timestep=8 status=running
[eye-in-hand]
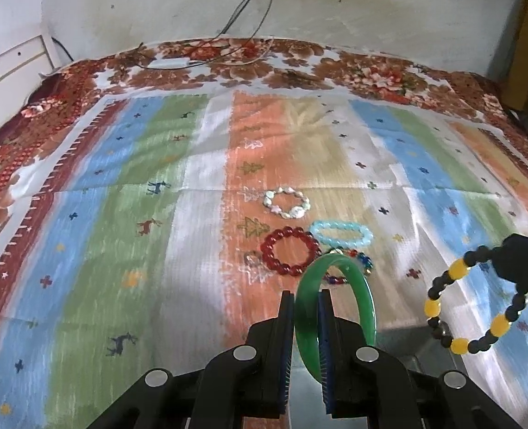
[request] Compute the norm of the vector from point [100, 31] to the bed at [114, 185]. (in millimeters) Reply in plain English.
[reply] Roughly 918 millimetres in a straight line.
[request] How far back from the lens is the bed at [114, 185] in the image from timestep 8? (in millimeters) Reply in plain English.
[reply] About 411 millimetres from the camera.
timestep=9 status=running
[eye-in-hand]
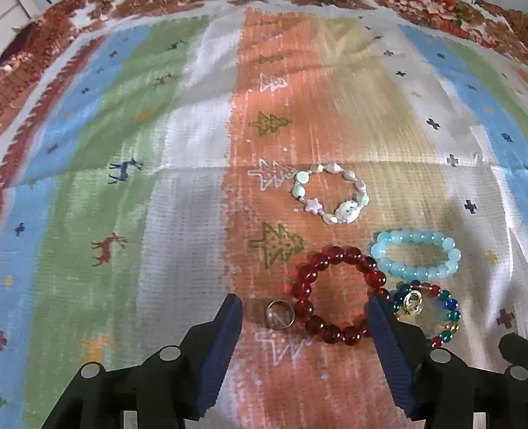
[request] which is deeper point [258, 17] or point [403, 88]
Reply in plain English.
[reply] That's point [258, 17].
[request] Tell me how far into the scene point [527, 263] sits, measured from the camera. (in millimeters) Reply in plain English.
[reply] Roughly 190 millimetres from the viewpoint.
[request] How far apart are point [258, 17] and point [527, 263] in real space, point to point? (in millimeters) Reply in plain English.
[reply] Approximately 550 millimetres.
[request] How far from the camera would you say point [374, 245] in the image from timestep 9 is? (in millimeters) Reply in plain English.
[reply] Maybe 205 millimetres.
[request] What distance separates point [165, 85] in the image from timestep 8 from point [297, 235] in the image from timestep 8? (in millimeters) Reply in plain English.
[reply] About 656 millimetres, straight-line.
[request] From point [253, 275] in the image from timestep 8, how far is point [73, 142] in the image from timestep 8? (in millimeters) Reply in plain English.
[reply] Roughly 521 millimetres in a straight line.
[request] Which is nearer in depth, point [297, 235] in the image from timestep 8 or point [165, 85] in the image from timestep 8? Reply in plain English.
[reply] Point [297, 235] in the image from timestep 8.
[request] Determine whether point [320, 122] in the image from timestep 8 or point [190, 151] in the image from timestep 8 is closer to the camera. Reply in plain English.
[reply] Point [190, 151] in the image from timestep 8, by the look of it.
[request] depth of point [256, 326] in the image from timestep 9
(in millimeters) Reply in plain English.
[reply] Its depth is about 179 millimetres.
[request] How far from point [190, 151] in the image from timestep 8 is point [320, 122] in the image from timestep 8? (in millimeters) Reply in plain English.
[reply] About 296 millimetres apart.
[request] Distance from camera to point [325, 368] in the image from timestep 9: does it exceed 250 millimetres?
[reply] nope
